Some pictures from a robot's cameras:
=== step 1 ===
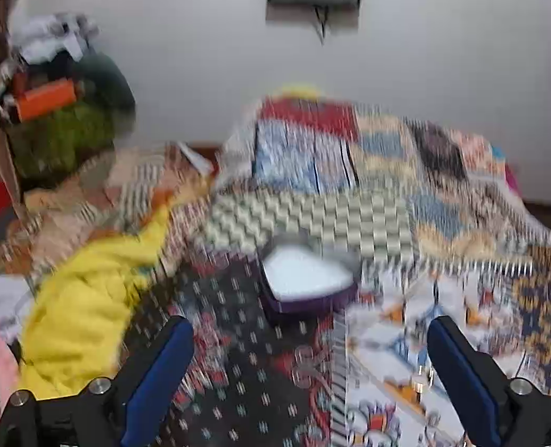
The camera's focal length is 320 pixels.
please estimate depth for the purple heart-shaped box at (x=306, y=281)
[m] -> 0.29
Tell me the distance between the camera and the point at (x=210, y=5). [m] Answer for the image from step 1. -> 1.21
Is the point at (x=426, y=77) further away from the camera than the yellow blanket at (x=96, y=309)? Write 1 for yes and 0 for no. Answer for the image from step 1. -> 1
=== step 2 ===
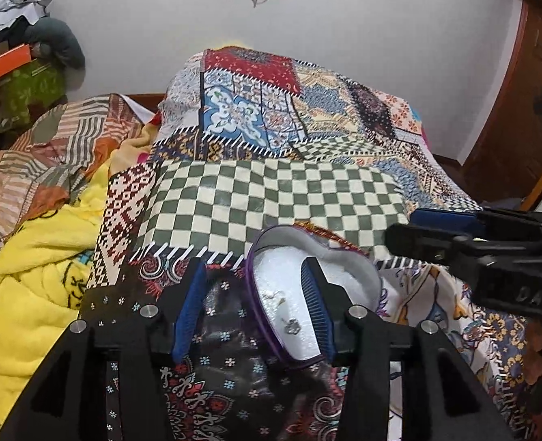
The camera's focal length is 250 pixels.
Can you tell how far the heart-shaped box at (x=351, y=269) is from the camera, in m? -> 0.17
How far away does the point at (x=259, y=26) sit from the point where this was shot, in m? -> 0.98
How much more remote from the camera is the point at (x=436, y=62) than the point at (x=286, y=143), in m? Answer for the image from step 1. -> 0.60
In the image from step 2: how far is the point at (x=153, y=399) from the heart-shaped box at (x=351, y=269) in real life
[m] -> 0.16
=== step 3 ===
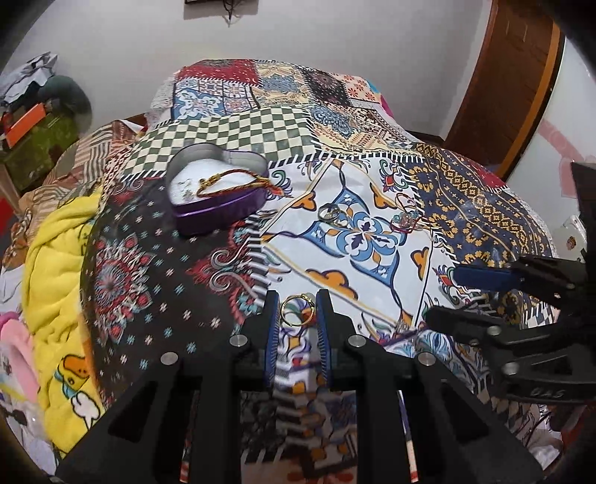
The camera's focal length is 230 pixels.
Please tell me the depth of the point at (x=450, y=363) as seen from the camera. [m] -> 0.13
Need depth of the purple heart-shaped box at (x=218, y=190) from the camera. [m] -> 0.17
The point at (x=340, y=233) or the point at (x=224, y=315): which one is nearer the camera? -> point at (x=224, y=315)
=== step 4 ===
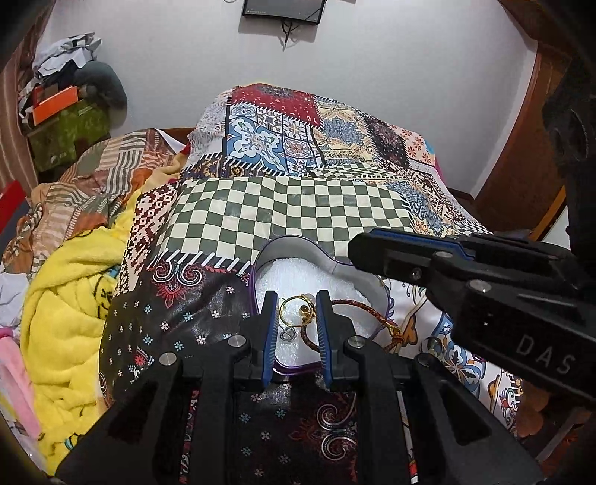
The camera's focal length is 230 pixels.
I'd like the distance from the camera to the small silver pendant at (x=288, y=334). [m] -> 0.13
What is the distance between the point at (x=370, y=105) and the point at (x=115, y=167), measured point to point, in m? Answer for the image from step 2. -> 0.63
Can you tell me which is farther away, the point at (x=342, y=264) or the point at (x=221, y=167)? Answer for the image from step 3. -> point at (x=221, y=167)
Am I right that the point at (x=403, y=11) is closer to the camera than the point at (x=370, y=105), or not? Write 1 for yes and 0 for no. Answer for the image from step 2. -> 0
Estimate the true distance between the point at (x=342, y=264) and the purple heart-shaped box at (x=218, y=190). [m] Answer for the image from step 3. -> 0.11
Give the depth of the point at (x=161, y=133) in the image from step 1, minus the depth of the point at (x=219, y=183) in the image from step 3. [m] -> 1.40
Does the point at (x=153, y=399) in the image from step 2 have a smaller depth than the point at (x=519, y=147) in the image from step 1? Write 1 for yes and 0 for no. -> 1
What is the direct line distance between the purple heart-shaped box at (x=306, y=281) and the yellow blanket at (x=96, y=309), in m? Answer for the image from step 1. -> 0.27
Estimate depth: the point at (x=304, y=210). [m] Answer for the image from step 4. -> 0.23
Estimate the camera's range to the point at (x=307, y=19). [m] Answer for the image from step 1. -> 1.22
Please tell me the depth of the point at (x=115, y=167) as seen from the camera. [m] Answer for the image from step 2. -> 0.34
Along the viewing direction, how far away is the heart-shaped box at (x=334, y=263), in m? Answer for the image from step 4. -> 0.18
